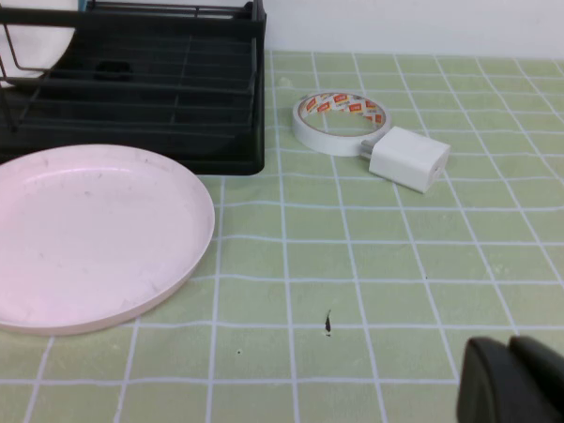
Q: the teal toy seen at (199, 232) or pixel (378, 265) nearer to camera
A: not in view
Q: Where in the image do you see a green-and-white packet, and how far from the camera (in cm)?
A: not in frame
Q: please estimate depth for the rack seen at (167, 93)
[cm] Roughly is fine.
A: 51
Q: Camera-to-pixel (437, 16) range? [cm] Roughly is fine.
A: 66
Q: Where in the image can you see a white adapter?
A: (408, 158)
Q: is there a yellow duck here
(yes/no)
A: no
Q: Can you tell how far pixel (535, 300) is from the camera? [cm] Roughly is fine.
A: 39
